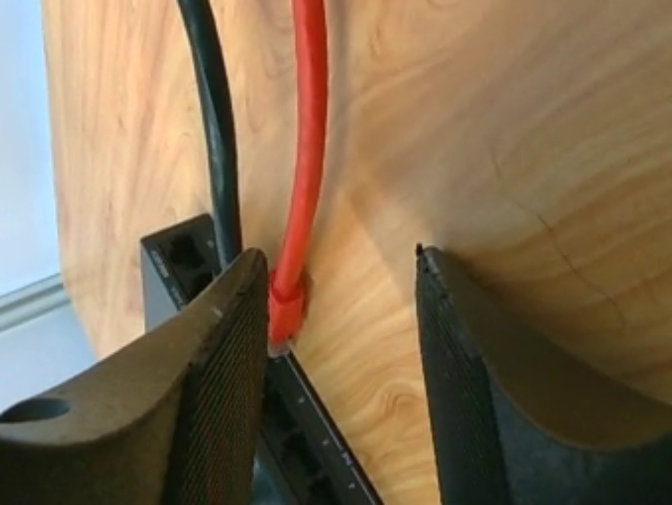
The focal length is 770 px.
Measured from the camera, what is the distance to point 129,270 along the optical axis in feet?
1.48

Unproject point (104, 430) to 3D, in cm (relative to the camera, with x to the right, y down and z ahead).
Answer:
(-1.9, 1.5, 6.5)

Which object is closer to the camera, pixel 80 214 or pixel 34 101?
pixel 34 101

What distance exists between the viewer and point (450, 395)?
102 millimetres

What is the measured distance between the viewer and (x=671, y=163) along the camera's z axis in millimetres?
91

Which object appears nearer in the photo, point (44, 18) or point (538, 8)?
point (538, 8)

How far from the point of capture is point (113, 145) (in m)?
0.36

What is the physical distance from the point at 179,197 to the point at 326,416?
108 mm

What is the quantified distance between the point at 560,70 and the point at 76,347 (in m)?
0.85

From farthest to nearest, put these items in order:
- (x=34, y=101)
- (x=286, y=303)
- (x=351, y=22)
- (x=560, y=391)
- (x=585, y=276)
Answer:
(x=34, y=101) > (x=286, y=303) > (x=351, y=22) > (x=585, y=276) > (x=560, y=391)

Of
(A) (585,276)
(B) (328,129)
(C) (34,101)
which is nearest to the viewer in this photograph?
(A) (585,276)

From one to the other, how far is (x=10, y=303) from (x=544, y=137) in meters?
0.83

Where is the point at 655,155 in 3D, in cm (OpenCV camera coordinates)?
(3.9, -1.2, 9.3)

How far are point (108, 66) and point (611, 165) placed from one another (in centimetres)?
26.0

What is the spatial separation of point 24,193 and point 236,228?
50.1 centimetres

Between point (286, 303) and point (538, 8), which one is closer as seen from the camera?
point (538, 8)

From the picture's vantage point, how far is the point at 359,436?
0.732ft

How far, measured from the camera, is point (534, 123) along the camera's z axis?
109 mm

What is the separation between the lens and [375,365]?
0.634ft

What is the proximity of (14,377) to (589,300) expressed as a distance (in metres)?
0.84

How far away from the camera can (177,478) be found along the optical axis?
2.80 inches

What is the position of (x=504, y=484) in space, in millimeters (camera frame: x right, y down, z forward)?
(15, 20, 68)

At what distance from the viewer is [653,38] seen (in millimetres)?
86
